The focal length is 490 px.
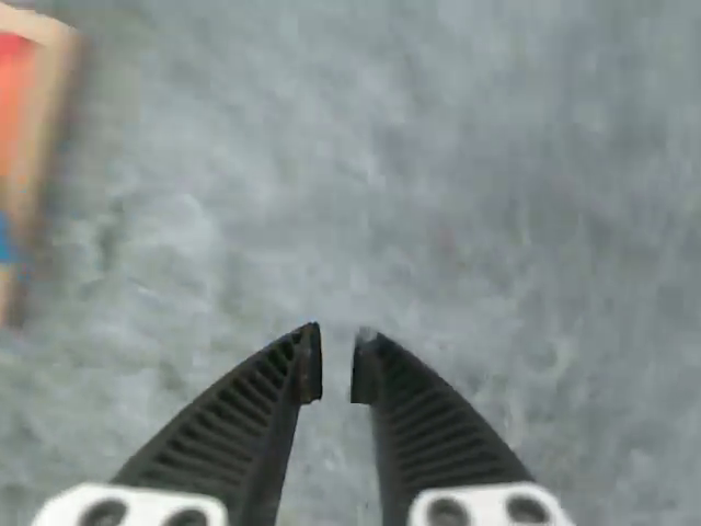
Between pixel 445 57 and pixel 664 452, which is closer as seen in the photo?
pixel 445 57

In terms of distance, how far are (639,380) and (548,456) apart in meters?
0.051

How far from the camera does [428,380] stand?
4.25 inches

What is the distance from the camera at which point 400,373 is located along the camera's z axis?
0.366 ft

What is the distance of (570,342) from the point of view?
0.212m

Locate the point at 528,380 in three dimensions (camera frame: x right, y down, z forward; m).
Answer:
(0.072, 0.050, 0.212)

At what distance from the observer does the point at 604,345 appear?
0.213 metres

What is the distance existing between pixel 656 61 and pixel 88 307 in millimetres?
252

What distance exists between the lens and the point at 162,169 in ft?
0.633

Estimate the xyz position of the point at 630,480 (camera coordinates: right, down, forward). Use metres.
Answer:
(0.120, 0.097, 0.220)

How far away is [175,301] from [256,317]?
0.107 ft

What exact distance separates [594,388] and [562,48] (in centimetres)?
14.3

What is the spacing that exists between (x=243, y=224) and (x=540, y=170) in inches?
4.86

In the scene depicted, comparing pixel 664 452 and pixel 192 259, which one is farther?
pixel 664 452

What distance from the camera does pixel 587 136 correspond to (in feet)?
0.674

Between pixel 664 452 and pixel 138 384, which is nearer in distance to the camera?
pixel 138 384

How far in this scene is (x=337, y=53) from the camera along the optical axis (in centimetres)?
19.5

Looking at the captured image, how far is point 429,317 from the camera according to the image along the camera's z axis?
0.207 m

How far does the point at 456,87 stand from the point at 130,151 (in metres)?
0.131

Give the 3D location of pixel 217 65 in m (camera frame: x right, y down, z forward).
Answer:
(-0.056, -0.077, 0.192)

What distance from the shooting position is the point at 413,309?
20.6cm
